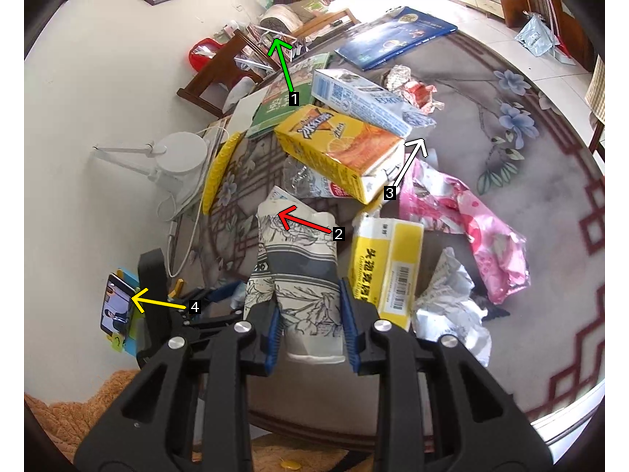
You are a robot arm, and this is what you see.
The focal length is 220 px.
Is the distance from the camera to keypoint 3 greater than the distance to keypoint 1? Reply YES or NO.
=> NO
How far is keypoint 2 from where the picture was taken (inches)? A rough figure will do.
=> 5 in or so.
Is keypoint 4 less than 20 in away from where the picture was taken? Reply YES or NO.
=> YES
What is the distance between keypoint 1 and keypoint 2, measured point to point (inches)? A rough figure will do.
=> I get 71 in.
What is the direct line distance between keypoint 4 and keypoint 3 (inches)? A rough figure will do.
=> Roughly 21 in in a straight line.
